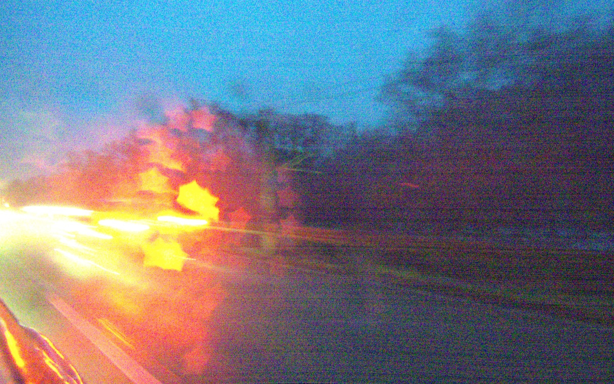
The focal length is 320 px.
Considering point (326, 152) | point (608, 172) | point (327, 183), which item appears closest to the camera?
point (608, 172)

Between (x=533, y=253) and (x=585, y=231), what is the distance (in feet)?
90.8

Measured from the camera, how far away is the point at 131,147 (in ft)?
188

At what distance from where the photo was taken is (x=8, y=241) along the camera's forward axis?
10986 mm

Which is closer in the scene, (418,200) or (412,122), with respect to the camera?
(418,200)

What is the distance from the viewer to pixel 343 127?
5426 cm

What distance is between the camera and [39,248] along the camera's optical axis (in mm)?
9492

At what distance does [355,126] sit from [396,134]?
15.5 meters

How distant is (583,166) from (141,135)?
64939 millimetres

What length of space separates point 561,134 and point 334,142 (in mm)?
30860

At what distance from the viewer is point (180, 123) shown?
48410mm

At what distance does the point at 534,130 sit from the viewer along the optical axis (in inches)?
678

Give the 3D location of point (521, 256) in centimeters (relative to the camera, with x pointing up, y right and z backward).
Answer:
(-91, 310, -452)

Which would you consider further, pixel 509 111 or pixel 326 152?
pixel 326 152

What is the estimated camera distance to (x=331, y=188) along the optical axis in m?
37.3

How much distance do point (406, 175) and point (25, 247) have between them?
2143cm

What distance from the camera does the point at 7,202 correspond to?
1439 inches

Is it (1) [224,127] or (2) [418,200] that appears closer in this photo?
(2) [418,200]

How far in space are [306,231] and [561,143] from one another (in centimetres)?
2772

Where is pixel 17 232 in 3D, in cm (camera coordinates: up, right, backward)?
(-175, -1228, -1375)

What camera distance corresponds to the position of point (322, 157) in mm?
53998

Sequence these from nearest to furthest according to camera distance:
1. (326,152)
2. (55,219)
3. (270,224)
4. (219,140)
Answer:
1. (270,224)
2. (55,219)
3. (219,140)
4. (326,152)

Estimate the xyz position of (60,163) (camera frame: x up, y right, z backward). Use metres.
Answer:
(6.48, -58.51, -77.12)
